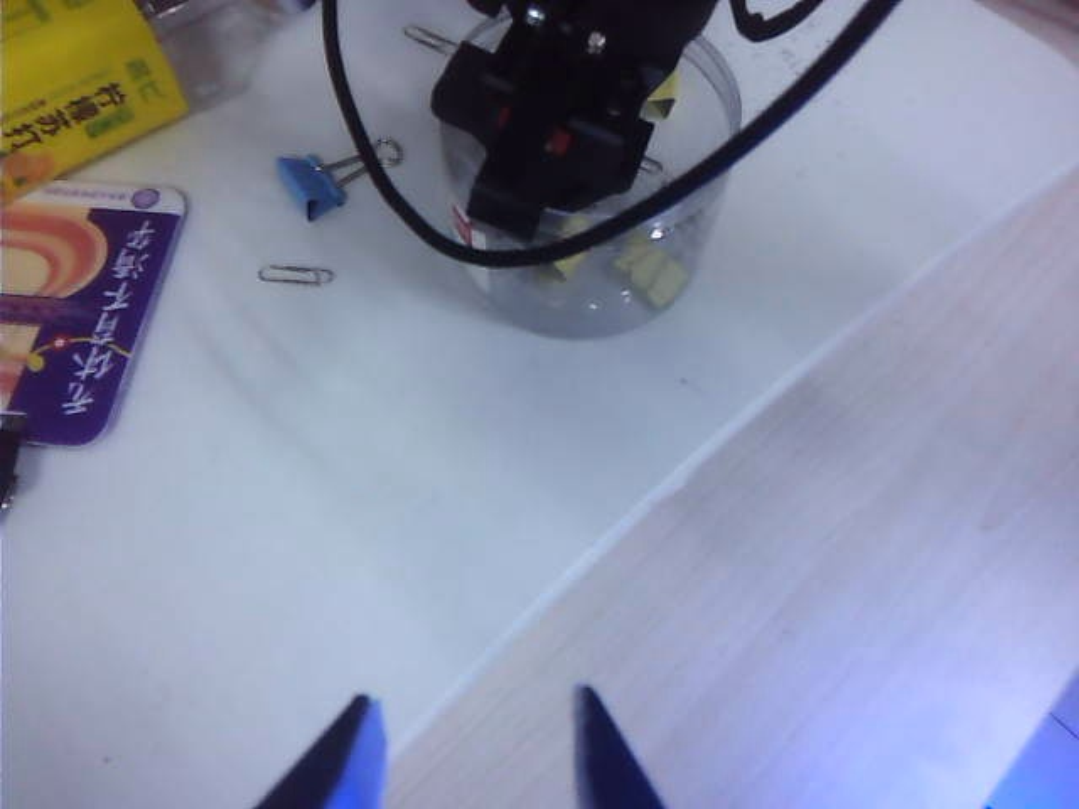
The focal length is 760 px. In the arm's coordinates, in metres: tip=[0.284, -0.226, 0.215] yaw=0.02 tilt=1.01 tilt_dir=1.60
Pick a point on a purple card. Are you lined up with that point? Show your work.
Purple card: at (76, 312)
Spot straight below the gripper: (528, 789)
Offset right in the image ~ -0.166 m
Offset up in the image ~ 0.148 m
Image right, in the arm's axes = (cos(yaw), sin(yaw)) = (cos(0.02), sin(0.02)) = (1.000, 0.020)
Image up, in the arm's axes = (-sin(yaw), cos(yaw)) = (-0.020, 1.000)
Move = offset right * image right + offset up * image up = -0.166 * (1.000, 0.020) + 0.148 * (-0.020, 1.000) = (-0.169, 0.145) m
New position = tip + move = (0.284, -0.226) + (-0.169, 0.145) = (0.115, -0.081) m
Distance to move = sqrt((-0.169)**2 + 0.145**2) = 0.223 m
Lined up (within 0.02 m)? 0.223 >= 0.02, so no
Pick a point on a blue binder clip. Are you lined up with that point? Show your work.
Blue binder clip: at (311, 182)
Spot straight below the gripper: (528, 789)
Offset right in the image ~ -0.091 m
Offset up in the image ~ 0.209 m
Image right, in the arm's axes = (cos(yaw), sin(yaw)) = (cos(0.02), sin(0.02)) = (1.000, 0.020)
Image up, in the arm's axes = (-sin(yaw), cos(yaw)) = (-0.020, 1.000)
Move = offset right * image right + offset up * image up = -0.091 * (1.000, 0.020) + 0.209 * (-0.020, 1.000) = (-0.095, 0.207) m
New position = tip + move = (0.284, -0.226) + (-0.095, 0.207) = (0.189, -0.019) m
Distance to move = sqrt((-0.095)**2 + 0.207**2) = 0.228 m
Lined up (within 0.02 m)? 0.228 >= 0.02, so no
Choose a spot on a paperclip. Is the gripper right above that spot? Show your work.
Paperclip: at (297, 272)
Spot straight below the gripper: (528, 789)
Offset right in the image ~ -0.093 m
Offset up in the image ~ 0.173 m
Image right, in the arm's axes = (cos(yaw), sin(yaw)) = (cos(0.02), sin(0.02)) = (1.000, 0.020)
Image up, in the arm's axes = (-sin(yaw), cos(yaw)) = (-0.020, 1.000)
Move = offset right * image right + offset up * image up = -0.093 * (1.000, 0.020) + 0.173 * (-0.020, 1.000) = (-0.096, 0.171) m
New position = tip + move = (0.284, -0.226) + (-0.096, 0.171) = (0.188, -0.055) m
Distance to move = sqrt((-0.096)**2 + 0.171**2) = 0.196 m
Lined up (within 0.02 m)? 0.196 >= 0.02, so no
